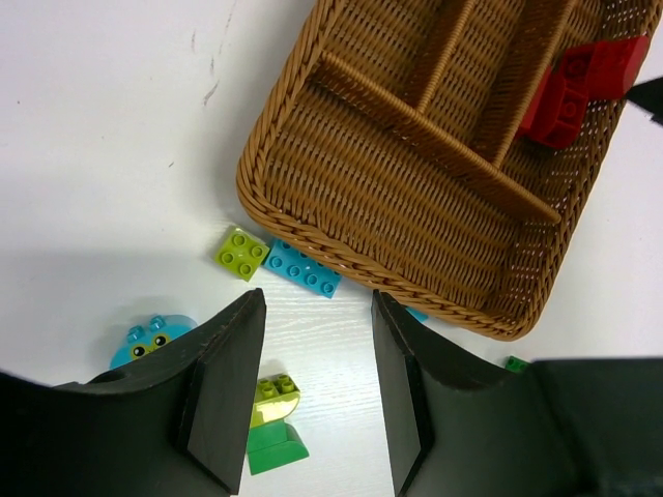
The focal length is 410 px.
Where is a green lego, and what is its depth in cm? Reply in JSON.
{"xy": [242, 253], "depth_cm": 30.7}
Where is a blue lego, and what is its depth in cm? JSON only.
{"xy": [162, 330], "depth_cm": 27.9}
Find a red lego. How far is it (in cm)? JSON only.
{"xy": [602, 66], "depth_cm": 37.6}
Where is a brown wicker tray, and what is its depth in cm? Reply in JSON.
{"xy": [383, 165], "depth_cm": 35.3}
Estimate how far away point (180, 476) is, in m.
0.071
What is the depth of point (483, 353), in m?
0.419
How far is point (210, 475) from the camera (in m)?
0.086
